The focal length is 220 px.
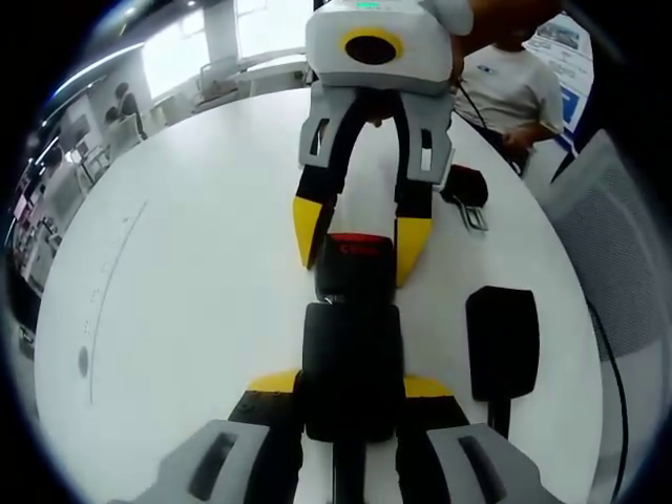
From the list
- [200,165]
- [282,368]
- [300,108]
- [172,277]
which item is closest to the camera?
[282,368]

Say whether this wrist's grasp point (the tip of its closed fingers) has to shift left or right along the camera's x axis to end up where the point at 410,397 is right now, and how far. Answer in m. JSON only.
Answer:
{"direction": "right", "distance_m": 0.024}

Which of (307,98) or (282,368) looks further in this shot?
(307,98)

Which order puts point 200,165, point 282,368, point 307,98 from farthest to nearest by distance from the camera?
point 307,98 > point 200,165 > point 282,368

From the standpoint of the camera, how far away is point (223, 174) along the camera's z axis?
9.23 inches

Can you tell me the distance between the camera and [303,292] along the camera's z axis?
0.503 feet

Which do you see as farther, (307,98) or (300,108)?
(307,98)

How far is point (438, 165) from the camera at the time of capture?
0.382 ft

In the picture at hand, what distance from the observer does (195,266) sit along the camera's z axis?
0.164 meters

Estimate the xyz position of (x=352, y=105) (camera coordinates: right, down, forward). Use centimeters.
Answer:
(0.3, -10.5, 11.3)

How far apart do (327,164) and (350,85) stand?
2.27 inches

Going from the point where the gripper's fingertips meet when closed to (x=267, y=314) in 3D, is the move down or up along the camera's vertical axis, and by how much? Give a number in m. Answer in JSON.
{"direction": "up", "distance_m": 0.029}

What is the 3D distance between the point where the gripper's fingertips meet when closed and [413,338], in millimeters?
47

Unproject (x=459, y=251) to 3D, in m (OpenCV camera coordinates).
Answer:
(0.096, -0.017, 0.174)

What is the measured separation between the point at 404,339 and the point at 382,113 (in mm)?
168

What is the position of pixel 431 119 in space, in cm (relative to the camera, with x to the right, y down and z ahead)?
(5.1, -9.3, 10.6)

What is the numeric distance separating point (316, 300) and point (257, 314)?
43mm

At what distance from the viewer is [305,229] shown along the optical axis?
145mm

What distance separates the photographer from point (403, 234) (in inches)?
5.22

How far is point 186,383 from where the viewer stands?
0.113 meters

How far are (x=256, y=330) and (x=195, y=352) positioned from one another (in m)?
0.053

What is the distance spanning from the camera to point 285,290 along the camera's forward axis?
0.154 metres

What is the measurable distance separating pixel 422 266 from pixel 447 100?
123mm

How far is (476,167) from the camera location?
0.252 metres

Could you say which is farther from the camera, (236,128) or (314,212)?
(236,128)

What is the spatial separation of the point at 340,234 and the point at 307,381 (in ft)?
0.297

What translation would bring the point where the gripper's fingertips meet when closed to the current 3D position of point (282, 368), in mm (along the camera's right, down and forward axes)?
(-44, 1, 10)
